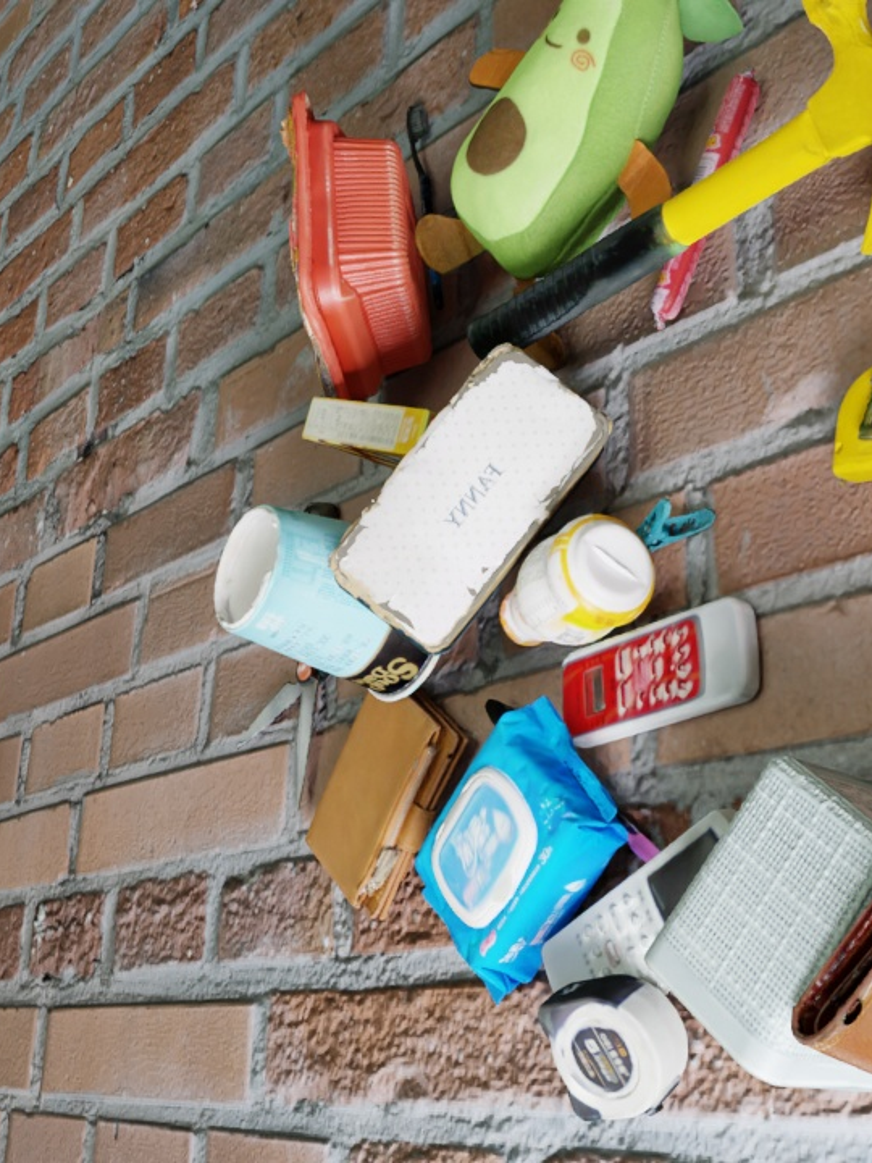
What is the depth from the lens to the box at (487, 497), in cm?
84.2
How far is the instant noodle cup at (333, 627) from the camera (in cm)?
91.0
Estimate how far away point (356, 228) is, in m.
0.967
